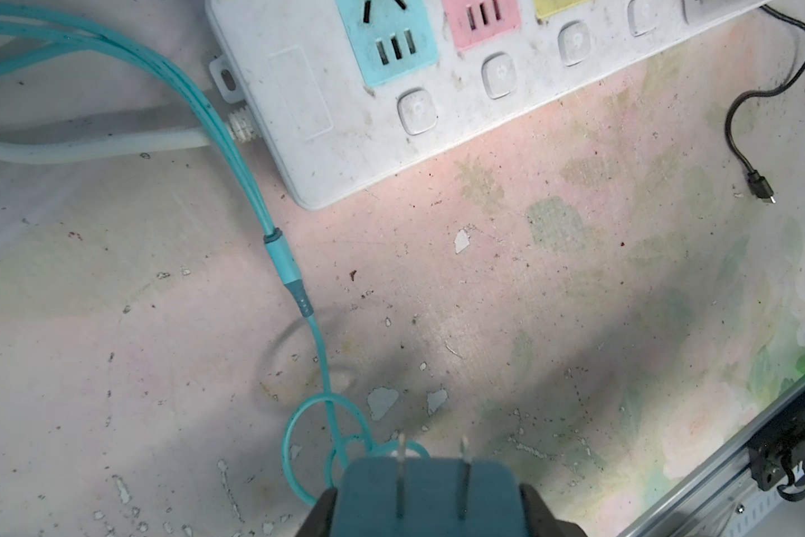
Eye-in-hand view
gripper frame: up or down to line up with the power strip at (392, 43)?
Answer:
up
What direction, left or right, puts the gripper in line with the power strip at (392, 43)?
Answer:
left
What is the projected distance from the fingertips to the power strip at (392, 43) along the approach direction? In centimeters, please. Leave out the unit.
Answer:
11
